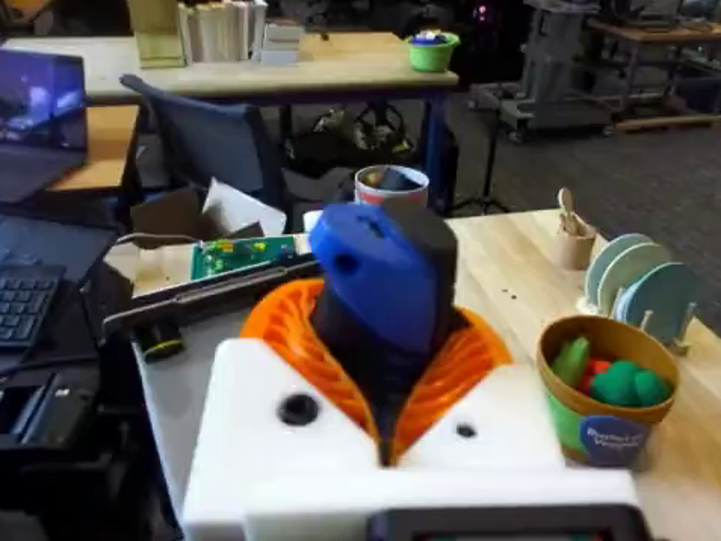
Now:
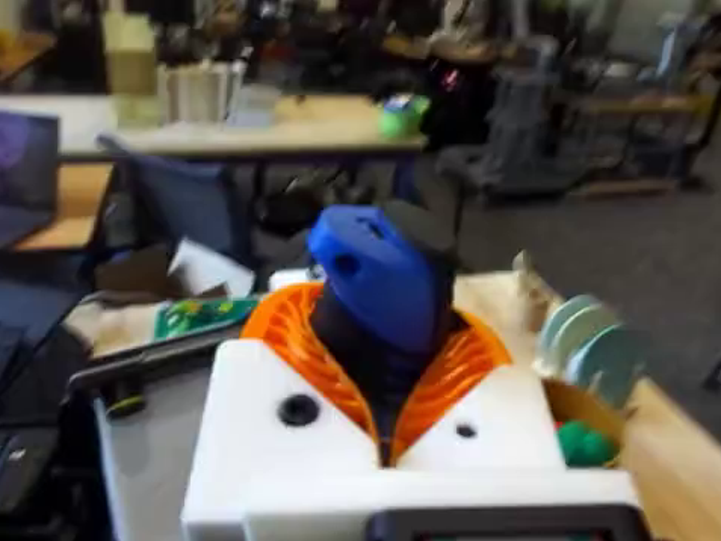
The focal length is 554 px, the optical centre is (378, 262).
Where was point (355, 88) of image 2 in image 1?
[382, 23]
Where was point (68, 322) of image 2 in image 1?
[107, 261]
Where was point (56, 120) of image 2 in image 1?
[80, 61]
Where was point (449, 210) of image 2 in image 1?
[481, 149]
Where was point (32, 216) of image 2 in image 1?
[64, 158]
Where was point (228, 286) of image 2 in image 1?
[262, 226]
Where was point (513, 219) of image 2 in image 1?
[547, 157]
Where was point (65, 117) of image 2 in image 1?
[88, 58]
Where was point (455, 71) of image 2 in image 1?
[485, 4]
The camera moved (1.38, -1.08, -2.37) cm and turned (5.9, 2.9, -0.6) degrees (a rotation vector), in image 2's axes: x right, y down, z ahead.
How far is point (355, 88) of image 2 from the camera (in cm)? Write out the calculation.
Same point in image 1: (382, 23)
Lens distortion: small
Corrected for the turn = (382, 23) rotated by (-5.9, -2.9, 0.6) degrees = (356, 88)
Shift in x = 356 - 355 = 1 px, too small to triangulate
Estimated depth ≈ 471.0 cm
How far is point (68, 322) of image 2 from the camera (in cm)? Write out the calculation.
Same point in image 1: (107, 261)
Lens distortion: small
Corrected for the turn = (107, 261) rotated by (-5.9, -2.9, 0.6) degrees = (70, 316)
Shift in y = 316 - 322 = -6 px, too small to triangulate
Estimated depth ≈ 84.4 cm
